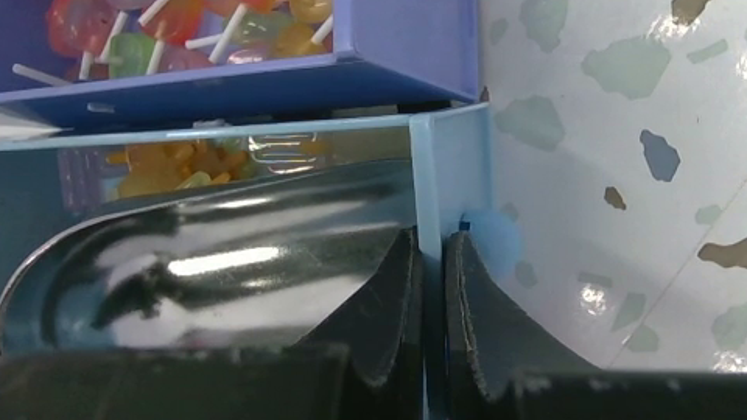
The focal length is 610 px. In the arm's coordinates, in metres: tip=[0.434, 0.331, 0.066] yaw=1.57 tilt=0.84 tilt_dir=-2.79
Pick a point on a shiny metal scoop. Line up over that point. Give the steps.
Shiny metal scoop: pixel (249, 263)
Where the gripper would land: (491, 215)
Offset right in the image ≈ -0.047 m
Offset up in the image ≈ -0.006 m
Image right, in the arm's axes = (cos(yaw), sin(yaw)) = (cos(1.57), sin(1.57)) = (0.001, 1.000)
Image up, in the arm's axes = (-sin(yaw), cos(yaw)) = (-1.000, 0.001)
Move = offset right * image right + offset up * image up = -0.047 * (0.001, 1.000) + (-0.006) * (-1.000, 0.001) = (0.006, -0.047) m
New position = tip + move = (0.434, 0.331) + (0.006, -0.047) = (0.440, 0.284) m
Distance to move = sqrt(0.006^2 + (-0.047)^2) = 0.047 m
Lined up before moving (within 0.02 m)? 0.047 >= 0.02, so no
